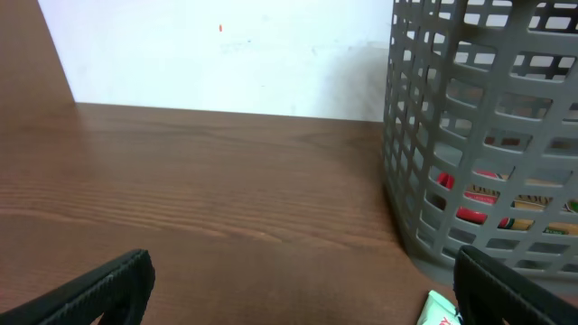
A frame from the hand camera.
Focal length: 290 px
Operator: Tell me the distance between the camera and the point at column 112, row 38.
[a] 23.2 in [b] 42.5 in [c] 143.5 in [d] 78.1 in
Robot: [a] 23.2 in
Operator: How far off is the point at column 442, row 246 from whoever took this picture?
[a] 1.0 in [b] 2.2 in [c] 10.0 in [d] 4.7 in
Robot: [c] 10.0 in
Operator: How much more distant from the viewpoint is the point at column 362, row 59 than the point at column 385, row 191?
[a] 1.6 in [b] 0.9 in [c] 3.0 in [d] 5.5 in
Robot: [d] 5.5 in
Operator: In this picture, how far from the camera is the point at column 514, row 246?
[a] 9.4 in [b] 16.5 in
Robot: [a] 9.4 in
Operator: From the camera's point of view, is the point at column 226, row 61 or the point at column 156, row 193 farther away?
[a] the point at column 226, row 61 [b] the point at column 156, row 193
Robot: [a] the point at column 226, row 61
